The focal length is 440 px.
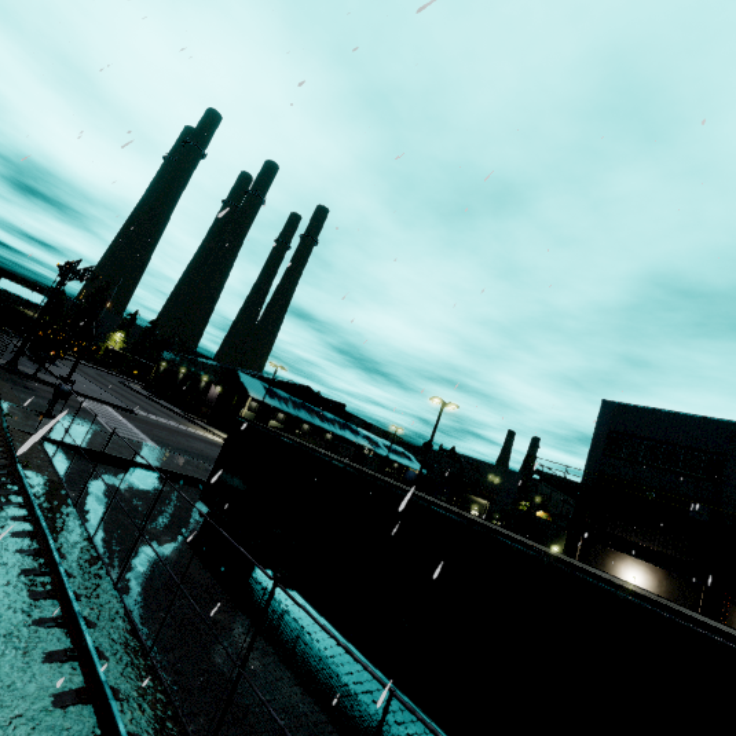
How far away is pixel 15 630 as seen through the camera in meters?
5.98

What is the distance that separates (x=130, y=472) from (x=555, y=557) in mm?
17789

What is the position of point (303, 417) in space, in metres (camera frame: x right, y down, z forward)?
(-9.04, 6.57, 60.41)

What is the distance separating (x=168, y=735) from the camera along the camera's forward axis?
18.1 ft

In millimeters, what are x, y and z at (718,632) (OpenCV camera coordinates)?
(3884, 2915, 5253)

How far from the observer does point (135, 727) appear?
535 centimetres

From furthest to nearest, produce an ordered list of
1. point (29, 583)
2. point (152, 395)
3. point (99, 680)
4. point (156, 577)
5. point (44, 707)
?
point (152, 395), point (156, 577), point (29, 583), point (99, 680), point (44, 707)

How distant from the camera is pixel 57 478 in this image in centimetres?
1288

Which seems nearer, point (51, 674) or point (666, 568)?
point (51, 674)

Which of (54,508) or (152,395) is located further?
(152,395)

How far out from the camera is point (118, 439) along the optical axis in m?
22.3

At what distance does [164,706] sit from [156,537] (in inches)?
302

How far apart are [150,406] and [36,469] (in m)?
44.1

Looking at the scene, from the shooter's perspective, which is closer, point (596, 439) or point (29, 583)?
point (29, 583)

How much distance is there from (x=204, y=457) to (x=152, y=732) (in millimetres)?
26593

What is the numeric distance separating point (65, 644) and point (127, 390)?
66.9 m

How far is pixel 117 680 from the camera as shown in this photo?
594cm

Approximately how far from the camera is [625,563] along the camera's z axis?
31142 mm

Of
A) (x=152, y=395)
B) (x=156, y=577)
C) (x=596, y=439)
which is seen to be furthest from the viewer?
(x=152, y=395)

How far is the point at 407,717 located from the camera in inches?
362

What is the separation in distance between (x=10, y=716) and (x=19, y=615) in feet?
6.40

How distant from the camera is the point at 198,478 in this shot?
2116 cm

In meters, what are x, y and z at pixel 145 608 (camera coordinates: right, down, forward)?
(-4.10, 4.37, 8.21)
